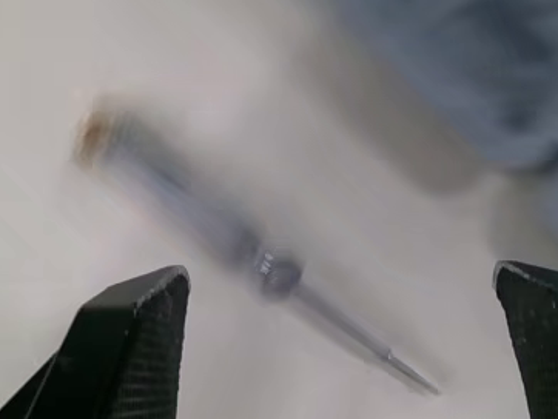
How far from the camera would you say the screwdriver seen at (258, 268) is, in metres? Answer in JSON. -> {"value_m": 0.168}
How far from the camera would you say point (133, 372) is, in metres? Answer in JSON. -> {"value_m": 0.070}
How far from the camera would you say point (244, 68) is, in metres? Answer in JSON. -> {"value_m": 0.157}
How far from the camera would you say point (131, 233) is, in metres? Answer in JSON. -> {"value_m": 0.162}
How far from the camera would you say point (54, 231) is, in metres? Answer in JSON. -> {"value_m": 0.159}
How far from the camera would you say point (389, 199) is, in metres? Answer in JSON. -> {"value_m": 0.171}
